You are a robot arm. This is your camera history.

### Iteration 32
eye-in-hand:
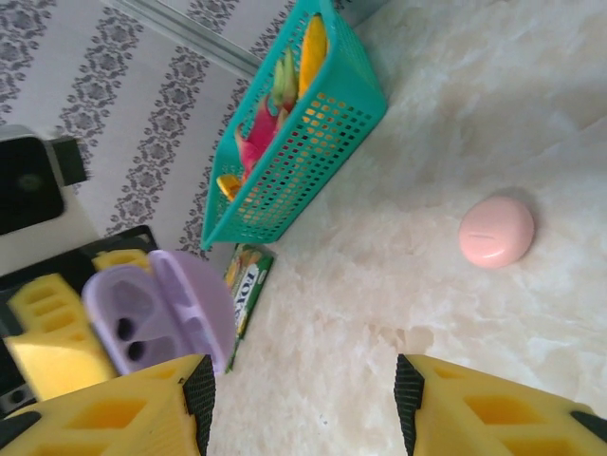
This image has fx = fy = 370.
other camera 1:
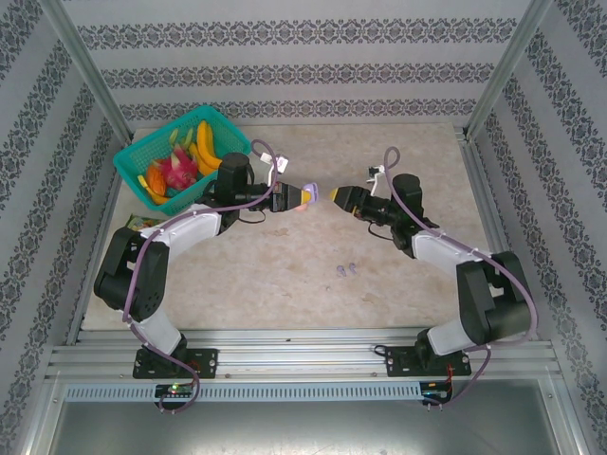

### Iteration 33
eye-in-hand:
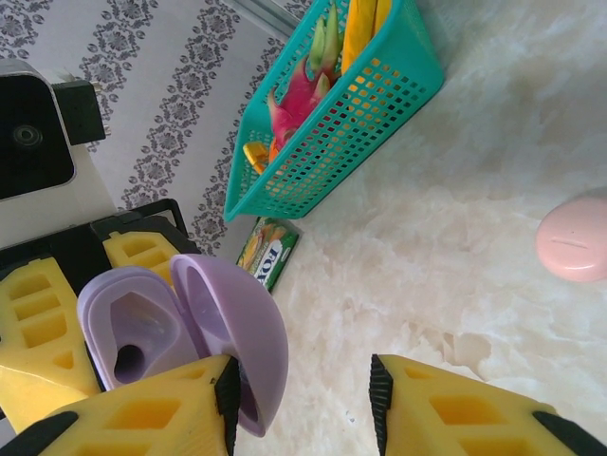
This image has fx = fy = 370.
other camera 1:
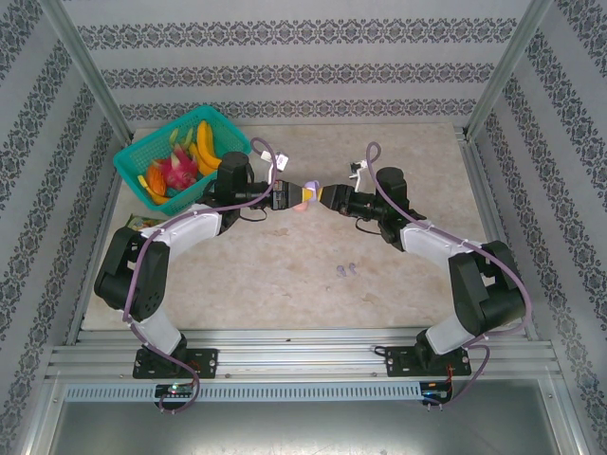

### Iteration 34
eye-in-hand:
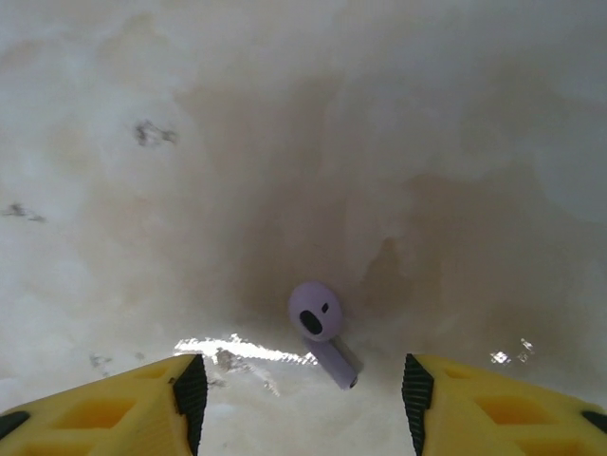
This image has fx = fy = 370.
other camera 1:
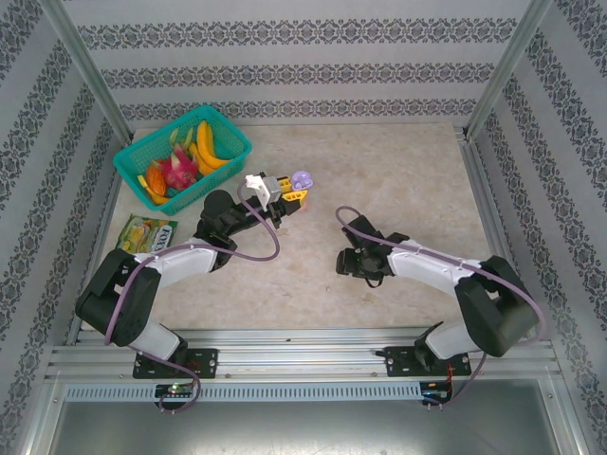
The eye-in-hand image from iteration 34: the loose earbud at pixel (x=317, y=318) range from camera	9.0 cm
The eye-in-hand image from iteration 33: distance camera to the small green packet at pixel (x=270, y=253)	55.4 cm
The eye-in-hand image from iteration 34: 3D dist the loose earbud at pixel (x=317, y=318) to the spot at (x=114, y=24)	9.6 cm
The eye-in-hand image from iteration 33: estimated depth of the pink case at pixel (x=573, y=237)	20.7 cm
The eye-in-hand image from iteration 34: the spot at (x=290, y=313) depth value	9.6 cm
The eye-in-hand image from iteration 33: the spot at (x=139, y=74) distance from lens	65.3 cm
